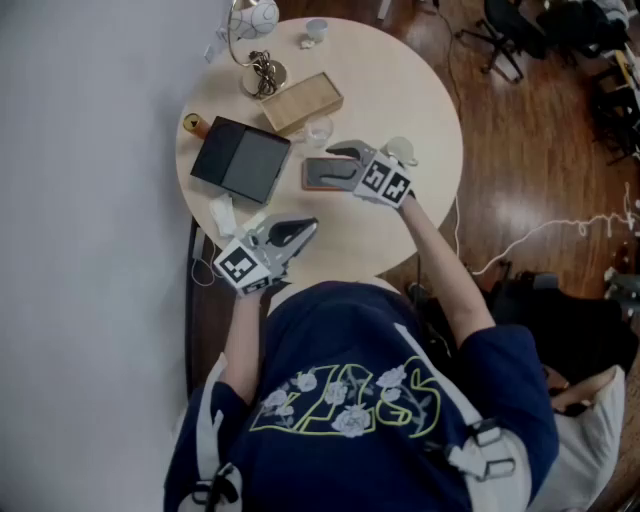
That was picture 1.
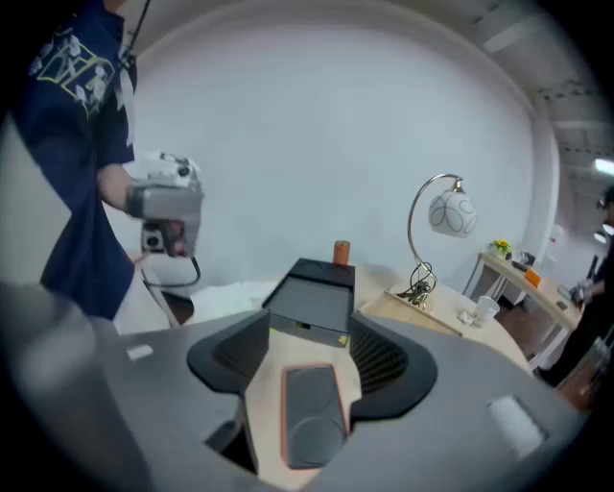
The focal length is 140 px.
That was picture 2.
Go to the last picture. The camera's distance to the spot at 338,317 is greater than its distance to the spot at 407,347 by 25.4 centimetres.
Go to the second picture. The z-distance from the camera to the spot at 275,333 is 31.2 centimetres.
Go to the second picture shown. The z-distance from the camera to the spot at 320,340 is 29.1 centimetres.
